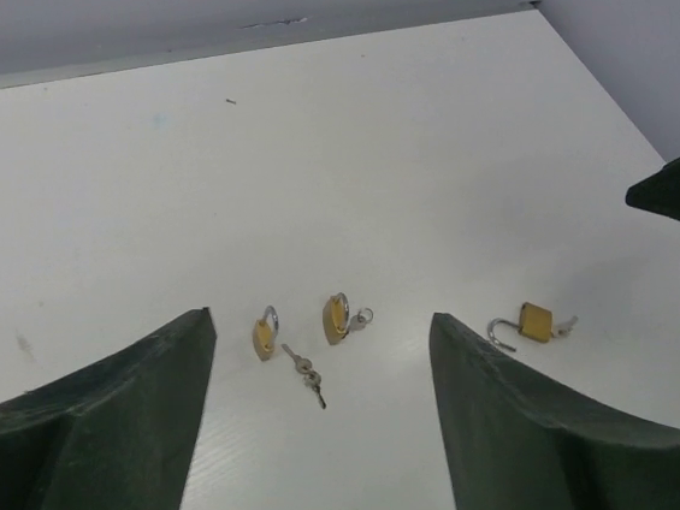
- If I'm looking through this camera, how far away is point (401, 65)?
A) 1160 mm B) 419 mm C) 697 mm
- C
- If I'm looking through this camera, how far away is point (385, 111)?
A) 1042 mm B) 647 mm
- B
- If I'm looking through this camera, how far away is point (637, 154)?
A) 429 mm B) 751 mm C) 245 mm D) 1315 mm
- B
- If I'm looking through this camera, how far away is point (614, 95)?
A) 1413 mm B) 844 mm C) 2366 mm
- B
